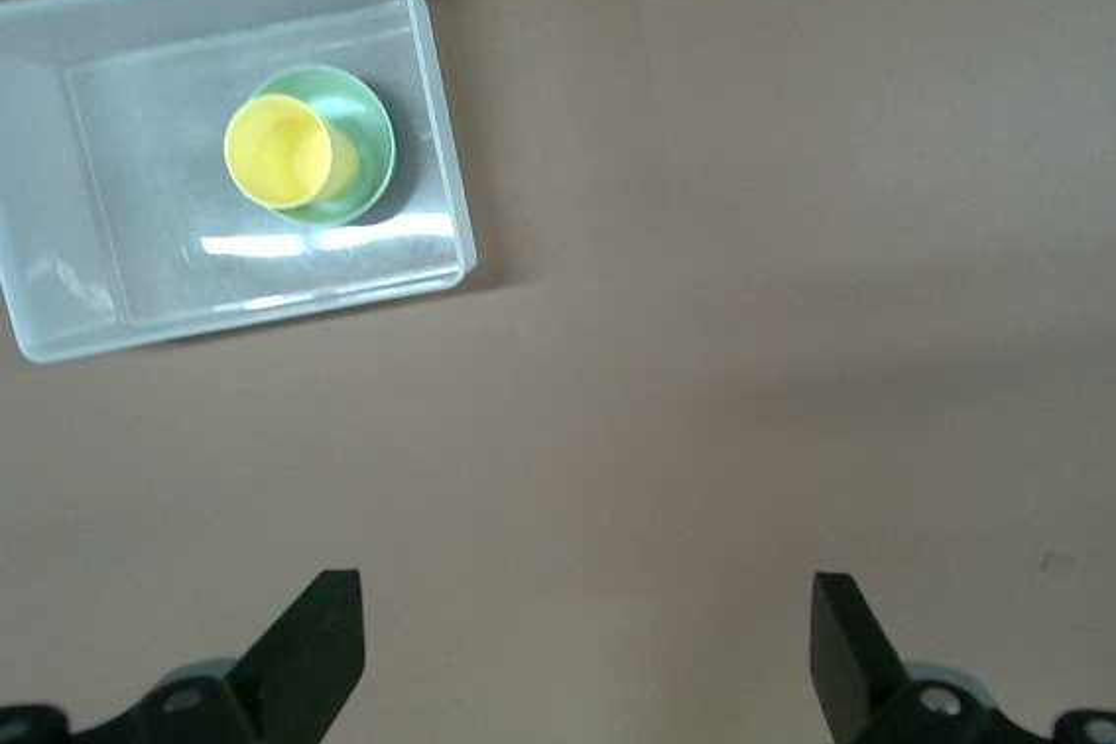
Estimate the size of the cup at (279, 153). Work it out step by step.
Actual span ~ 8.7 cm
Opposite edges: (234, 117), (333, 195)
Apparent span = sqrt((333 - 234)**2 + (195 - 117)**2) = 126 px
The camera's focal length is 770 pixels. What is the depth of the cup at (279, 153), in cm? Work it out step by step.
Depth = focal length * actual span / apparent span = 770 * 8.7 / 126 = 53.2 cm
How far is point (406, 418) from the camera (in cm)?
63.9
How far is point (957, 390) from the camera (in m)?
0.643
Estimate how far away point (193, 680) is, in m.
0.109
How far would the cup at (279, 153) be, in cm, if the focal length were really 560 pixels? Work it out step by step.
Depth = focal length * actual span / apparent span = 560 * 8.7 / 126 = 38.7 cm
